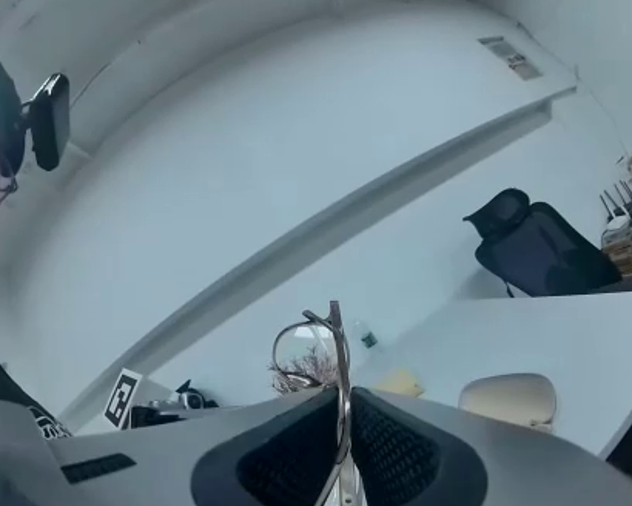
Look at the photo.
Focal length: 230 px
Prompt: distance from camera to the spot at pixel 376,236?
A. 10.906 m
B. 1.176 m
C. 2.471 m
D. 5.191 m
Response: B.

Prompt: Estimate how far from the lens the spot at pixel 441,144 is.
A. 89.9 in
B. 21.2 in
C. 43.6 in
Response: C.

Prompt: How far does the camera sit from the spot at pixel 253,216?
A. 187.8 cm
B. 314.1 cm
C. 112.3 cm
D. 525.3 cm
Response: C.

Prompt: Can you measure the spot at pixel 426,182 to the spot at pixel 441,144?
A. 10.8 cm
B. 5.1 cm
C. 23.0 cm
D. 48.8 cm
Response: C.

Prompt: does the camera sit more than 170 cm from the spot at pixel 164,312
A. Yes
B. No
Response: B.

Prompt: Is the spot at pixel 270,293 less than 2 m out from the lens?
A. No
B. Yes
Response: B.

